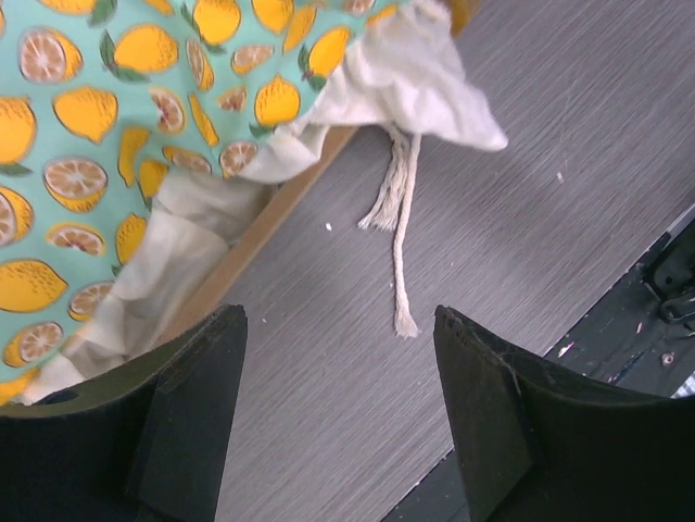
Q1. In the actual world, the spot at pixel (381, 30) is how far from the spot at pixel (253, 394)? No need to be exact. Use a full sentence.
A1. The actual distance between the spot at pixel (381, 30) and the spot at pixel (253, 394) is close to 10 inches.

Q2. Let me know the depth of the spot at pixel (643, 222). No need to be exact. Use a full sentence.
A2. The range from the camera to the spot at pixel (643, 222) is 14 inches.

Q3. Give me the depth of the spot at pixel (253, 394). No need to be exact. Use a full sentence.
A3. The spot at pixel (253, 394) is at a depth of 12 inches.

Q4. In terms of depth, which comes first from the camera: the spot at pixel (124, 446) or the spot at pixel (381, 30)? Use a full sentence.
A4. For the spot at pixel (124, 446) versus the spot at pixel (381, 30), closer to the camera is the spot at pixel (124, 446).

Q5. Give me the range from the camera to the spot at pixel (254, 487). No need to be exact. Use a full sentence.
A5. Looking through the camera, the spot at pixel (254, 487) is about 12 inches away.

Q6. How far apart, point to point, are the spot at pixel (124, 446) and the spot at pixel (298, 69)? No need to be exact. Use a full sentence.
A6. The actual distance between the spot at pixel (124, 446) and the spot at pixel (298, 69) is close to 6 inches.

Q7. Work out how far the spot at pixel (643, 222) is from the spot at pixel (254, 487). No need to be exact. Use a full sentence.
A7. The distance separating the spot at pixel (643, 222) and the spot at pixel (254, 487) is roughly 14 inches.

